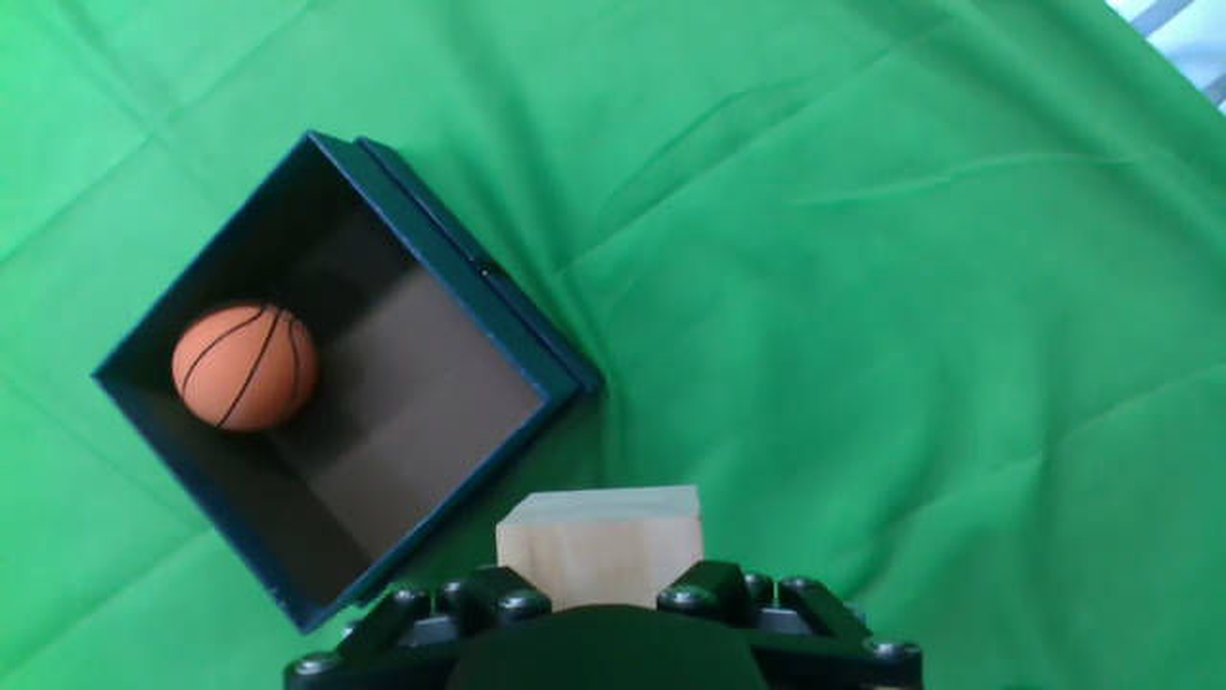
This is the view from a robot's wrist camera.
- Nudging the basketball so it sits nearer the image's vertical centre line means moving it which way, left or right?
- Right
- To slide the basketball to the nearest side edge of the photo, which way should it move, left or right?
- Left
